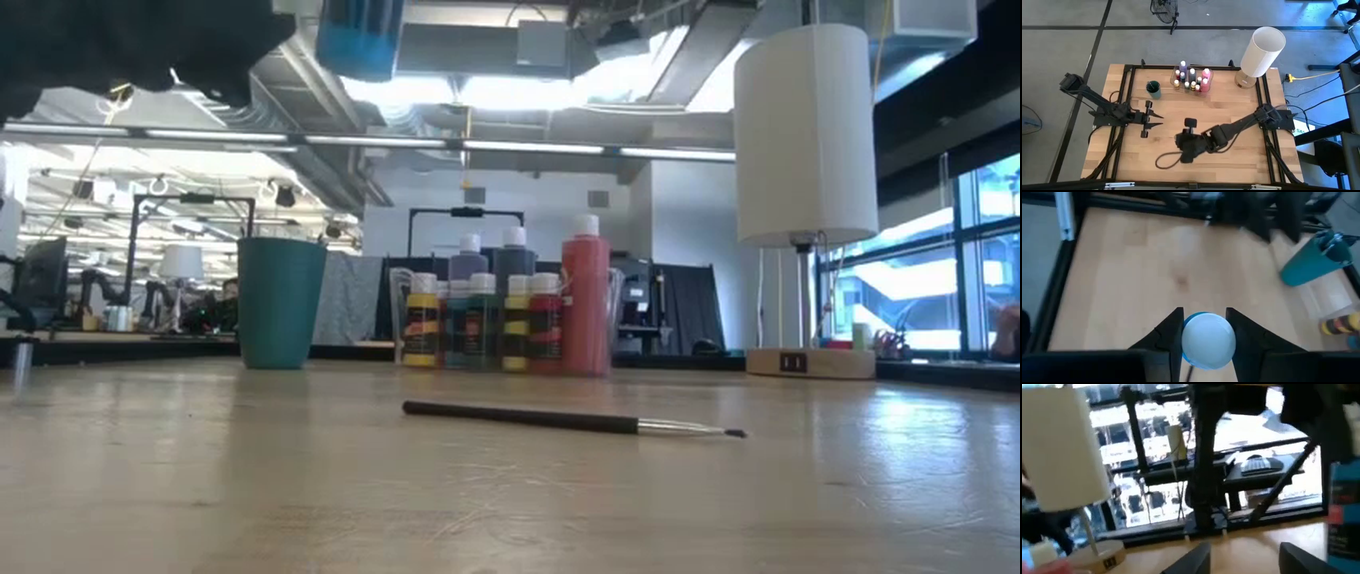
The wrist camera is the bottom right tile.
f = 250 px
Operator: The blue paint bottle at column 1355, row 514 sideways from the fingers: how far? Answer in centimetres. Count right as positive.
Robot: 8.3
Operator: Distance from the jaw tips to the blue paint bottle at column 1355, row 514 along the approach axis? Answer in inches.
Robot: 2.6
